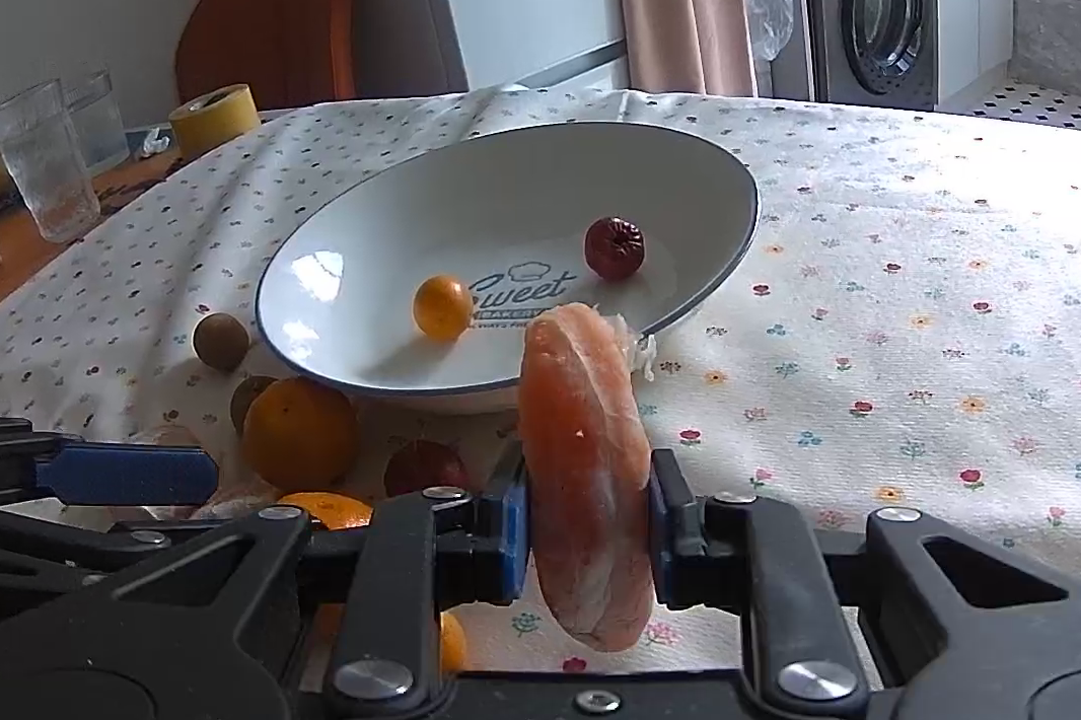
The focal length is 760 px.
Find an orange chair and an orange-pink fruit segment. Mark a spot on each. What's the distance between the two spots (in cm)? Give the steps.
Orange chair: at (271, 17), depth ~ 117.2 cm
Orange-pink fruit segment: at (585, 413), depth ~ 12.4 cm
Difference across the image ~ 73.8 cm
Depth difference = 117.2 - 12.4 = 104.8 cm
Total distance = sqrt(difference across the image**2 + depth difference**2) = sqrt(73.8**2 + 104.8**2) = 128.2 cm
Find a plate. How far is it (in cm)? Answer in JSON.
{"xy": [372, 271], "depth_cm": 33.5}
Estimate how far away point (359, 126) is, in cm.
58.4
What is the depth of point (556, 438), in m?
0.123
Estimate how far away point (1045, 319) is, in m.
0.245
